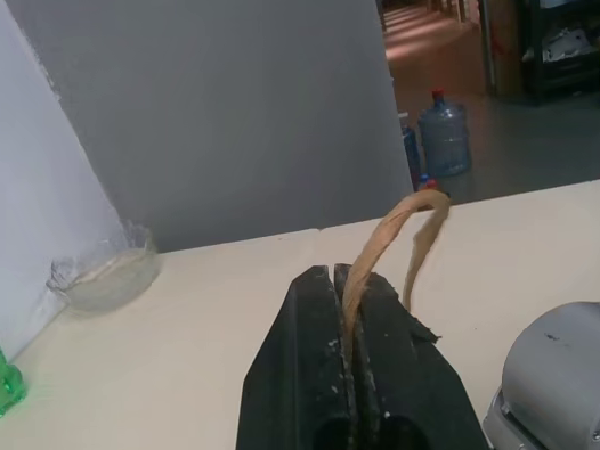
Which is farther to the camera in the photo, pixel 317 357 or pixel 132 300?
pixel 132 300

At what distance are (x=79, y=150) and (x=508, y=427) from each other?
80.4 cm

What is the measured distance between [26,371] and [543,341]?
61.3 cm

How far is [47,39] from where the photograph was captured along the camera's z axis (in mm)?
725

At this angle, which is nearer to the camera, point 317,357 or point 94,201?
point 317,357

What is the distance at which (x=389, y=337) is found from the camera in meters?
0.068

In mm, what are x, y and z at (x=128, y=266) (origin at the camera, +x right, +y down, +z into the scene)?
(-247, 60, 647)

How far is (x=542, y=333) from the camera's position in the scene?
0.176 meters

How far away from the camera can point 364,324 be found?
0.229 ft

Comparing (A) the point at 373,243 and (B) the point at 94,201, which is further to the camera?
(B) the point at 94,201

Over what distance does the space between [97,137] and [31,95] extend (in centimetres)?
11.8

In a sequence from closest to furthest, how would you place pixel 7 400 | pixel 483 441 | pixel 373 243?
pixel 483 441, pixel 373 243, pixel 7 400

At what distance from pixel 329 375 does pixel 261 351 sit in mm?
14

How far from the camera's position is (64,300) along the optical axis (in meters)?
0.634

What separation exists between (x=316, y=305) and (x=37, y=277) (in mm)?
712

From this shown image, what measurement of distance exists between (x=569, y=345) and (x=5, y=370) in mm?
565

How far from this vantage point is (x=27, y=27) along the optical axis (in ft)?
2.352

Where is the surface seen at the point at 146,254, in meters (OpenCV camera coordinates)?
(-0.233, 0.046, 0.682)

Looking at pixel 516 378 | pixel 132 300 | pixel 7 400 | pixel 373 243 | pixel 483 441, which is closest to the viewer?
pixel 483 441

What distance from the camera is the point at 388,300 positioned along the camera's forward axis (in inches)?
2.97

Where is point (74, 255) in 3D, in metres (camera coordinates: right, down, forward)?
(-0.370, 0.051, 0.734)

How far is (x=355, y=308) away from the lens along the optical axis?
0.074 m

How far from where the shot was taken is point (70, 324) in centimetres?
64.6
